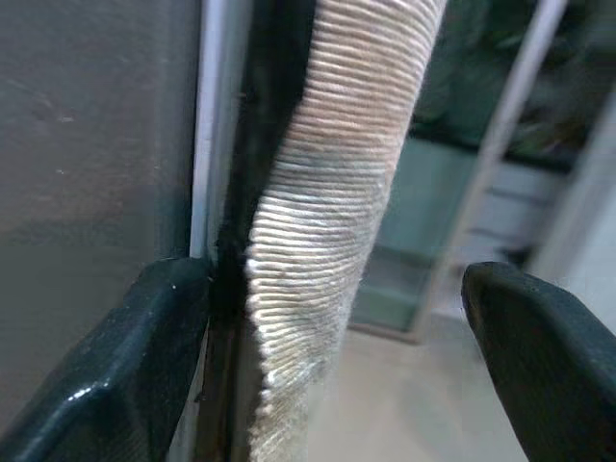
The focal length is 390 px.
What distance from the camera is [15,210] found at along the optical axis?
0.082 meters

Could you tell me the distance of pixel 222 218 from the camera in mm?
88

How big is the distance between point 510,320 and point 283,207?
0.169 feet

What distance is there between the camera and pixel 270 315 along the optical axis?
0.088m

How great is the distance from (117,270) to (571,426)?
0.316 feet

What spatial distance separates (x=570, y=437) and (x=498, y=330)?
0.024 metres

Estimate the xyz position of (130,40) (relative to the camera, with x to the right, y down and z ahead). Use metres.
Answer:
(-0.034, -0.036, 0.073)

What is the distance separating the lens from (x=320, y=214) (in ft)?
0.274

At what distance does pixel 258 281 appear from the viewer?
0.085m

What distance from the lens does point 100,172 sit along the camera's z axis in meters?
0.084

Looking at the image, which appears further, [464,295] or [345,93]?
[464,295]

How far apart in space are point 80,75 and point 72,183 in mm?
23

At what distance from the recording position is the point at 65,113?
0.076 meters

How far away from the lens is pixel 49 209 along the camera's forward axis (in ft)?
0.276

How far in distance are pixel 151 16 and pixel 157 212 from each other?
41 mm

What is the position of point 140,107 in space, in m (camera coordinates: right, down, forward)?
(-0.035, -0.025, 0.080)

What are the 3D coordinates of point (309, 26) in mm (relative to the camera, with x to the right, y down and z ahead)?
(0, -35, 67)

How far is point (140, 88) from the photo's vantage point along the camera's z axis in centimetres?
7.8

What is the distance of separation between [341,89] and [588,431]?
2.73 inches
